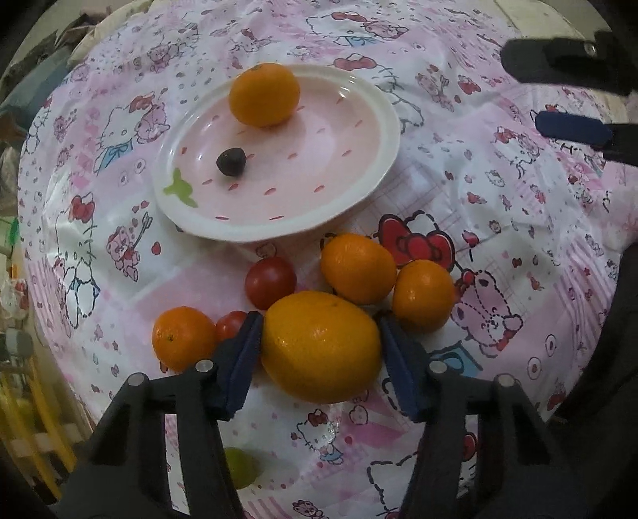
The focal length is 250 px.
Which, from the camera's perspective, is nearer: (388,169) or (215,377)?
(215,377)

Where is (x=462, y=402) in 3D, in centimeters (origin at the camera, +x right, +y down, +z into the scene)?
(4.2, 4.3, 5.4)

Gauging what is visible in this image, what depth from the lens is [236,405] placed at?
0.220 ft

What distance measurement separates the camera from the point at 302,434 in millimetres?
120

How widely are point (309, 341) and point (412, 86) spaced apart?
245 mm

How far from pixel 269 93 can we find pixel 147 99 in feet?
0.635

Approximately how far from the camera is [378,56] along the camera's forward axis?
20.5 cm

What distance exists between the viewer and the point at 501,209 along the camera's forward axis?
5.93 inches

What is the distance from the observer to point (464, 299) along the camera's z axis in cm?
14.2

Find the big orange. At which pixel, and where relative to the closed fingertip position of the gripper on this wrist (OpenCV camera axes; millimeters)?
(321, 345), offset (1, 1, -36)

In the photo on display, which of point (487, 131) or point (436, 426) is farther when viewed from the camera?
point (487, 131)

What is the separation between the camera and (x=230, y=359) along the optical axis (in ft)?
0.258

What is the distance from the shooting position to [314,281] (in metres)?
0.154

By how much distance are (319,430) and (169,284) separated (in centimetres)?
13.8

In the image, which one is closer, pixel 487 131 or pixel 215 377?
pixel 215 377

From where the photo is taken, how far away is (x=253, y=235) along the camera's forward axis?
0.133 m

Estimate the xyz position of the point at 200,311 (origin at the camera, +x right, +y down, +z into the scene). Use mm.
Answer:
(-80, 37, 147)

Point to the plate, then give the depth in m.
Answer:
(393, 132), 0.153 m

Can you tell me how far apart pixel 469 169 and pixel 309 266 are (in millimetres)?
148
